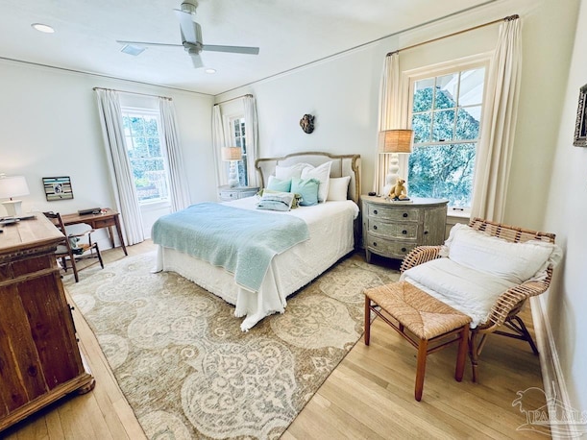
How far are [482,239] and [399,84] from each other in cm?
210

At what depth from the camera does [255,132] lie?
472 cm

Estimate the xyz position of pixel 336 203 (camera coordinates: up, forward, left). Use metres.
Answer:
(0.22, 3.37, -0.57)

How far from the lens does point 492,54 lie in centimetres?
254

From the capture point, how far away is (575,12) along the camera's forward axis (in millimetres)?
2134

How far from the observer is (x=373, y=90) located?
10.9ft

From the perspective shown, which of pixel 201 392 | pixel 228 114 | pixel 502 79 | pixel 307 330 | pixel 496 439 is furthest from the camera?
pixel 228 114

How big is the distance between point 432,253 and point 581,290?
92 cm

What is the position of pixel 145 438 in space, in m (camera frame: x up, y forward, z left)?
(-1.10, 1.28, 0.74)

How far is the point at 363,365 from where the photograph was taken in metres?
1.69

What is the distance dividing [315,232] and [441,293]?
4.25 feet

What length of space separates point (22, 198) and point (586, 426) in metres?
5.54

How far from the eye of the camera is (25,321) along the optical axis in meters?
1.31

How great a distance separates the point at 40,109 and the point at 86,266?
2.21 meters

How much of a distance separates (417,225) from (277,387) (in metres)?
2.09

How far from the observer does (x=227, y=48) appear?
245cm

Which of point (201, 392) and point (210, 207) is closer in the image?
point (201, 392)

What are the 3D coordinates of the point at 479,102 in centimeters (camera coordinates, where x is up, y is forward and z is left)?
(125, 275, -199)

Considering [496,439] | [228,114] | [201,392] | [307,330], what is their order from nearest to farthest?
[496,439] < [201,392] < [307,330] < [228,114]

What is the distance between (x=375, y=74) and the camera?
3.26 meters

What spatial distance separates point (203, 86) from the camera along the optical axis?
4699 millimetres

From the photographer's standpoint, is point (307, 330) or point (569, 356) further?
point (307, 330)

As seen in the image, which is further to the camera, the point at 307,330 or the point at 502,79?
the point at 502,79
